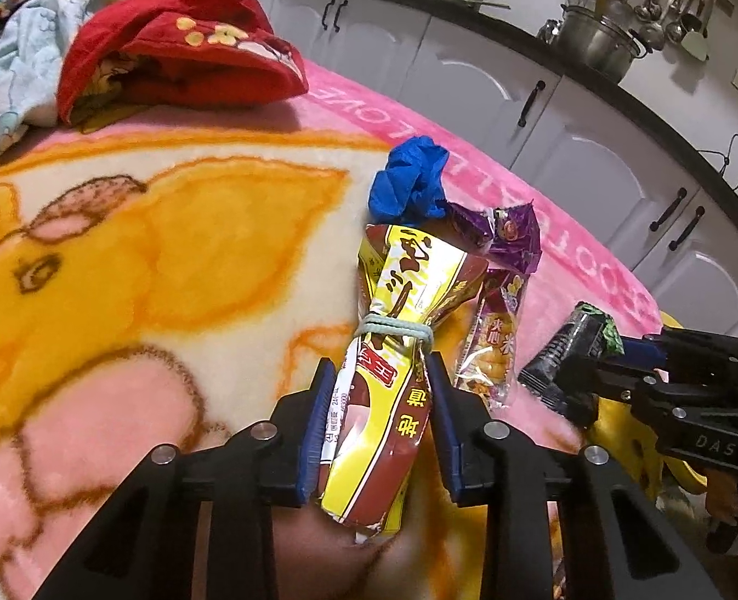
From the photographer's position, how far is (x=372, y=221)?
19.7cm

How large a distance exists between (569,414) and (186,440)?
0.570 ft

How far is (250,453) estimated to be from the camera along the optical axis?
0.071 meters

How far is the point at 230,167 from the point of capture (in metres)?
0.194

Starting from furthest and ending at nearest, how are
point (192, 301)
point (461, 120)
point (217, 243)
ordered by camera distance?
point (461, 120) > point (217, 243) > point (192, 301)

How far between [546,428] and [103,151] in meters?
0.330

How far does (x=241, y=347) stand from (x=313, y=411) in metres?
0.052

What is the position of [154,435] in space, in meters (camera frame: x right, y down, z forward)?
(-0.075, 0.048, 0.094)

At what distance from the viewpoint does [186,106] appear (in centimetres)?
23.2

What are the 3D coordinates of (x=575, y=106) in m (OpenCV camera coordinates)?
(0.452, -0.419, 0.546)

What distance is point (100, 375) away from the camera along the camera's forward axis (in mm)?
98

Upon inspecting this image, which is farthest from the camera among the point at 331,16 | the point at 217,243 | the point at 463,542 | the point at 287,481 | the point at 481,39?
the point at 331,16

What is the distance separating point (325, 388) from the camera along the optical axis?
10.1 cm

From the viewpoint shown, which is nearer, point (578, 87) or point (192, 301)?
point (192, 301)

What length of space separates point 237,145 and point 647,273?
0.822 metres

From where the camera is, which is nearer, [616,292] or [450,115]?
[616,292]

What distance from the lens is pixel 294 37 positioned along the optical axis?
40.15 inches

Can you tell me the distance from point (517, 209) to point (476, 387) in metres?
0.118

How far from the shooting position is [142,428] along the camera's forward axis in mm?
94

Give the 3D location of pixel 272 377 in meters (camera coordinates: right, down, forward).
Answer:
(-0.037, 0.029, 0.123)

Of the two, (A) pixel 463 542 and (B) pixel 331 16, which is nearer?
(A) pixel 463 542

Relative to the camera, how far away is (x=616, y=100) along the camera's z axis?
462 mm

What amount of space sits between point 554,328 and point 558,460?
5.52 inches
